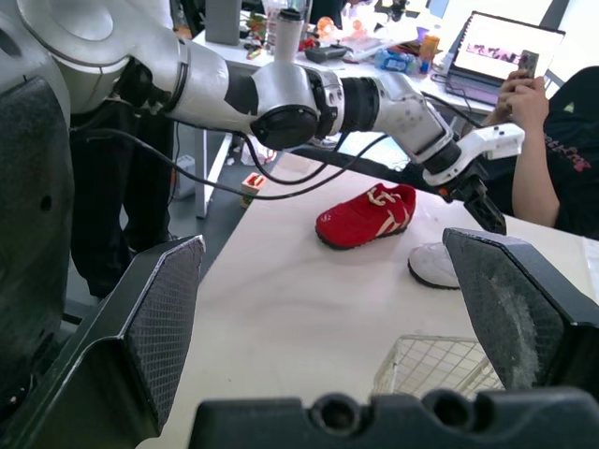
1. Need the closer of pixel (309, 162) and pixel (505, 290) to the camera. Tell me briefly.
Closer: pixel (505, 290)
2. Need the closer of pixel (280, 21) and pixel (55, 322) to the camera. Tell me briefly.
Closer: pixel (55, 322)
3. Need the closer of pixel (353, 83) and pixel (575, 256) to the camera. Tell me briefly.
Closer: pixel (353, 83)
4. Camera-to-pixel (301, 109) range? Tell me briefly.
It's 34.0 cm away.
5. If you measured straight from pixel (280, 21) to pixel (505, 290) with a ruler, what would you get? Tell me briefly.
That's roughly 116.5 cm.
